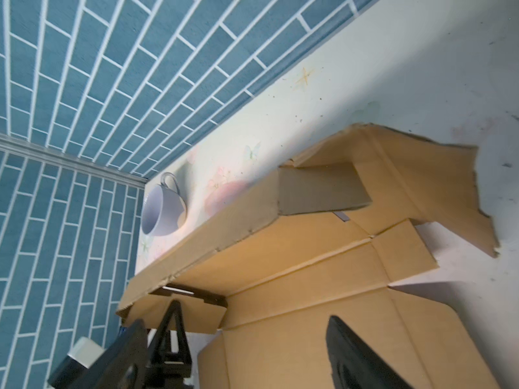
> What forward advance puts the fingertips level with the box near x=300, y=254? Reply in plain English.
Projected onto the approach axis, the distance from the fingertips to the box near x=300, y=254 comes to 156mm.
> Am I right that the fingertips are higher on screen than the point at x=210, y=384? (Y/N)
Y.
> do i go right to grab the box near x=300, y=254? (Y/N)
Y.
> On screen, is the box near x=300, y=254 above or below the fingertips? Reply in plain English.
In the shot, the box near x=300, y=254 is above the fingertips.
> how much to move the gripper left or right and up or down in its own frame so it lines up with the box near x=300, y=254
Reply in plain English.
The sideways and vertical offset from the gripper's axis to the box near x=300, y=254 is 85mm right and 90mm down.
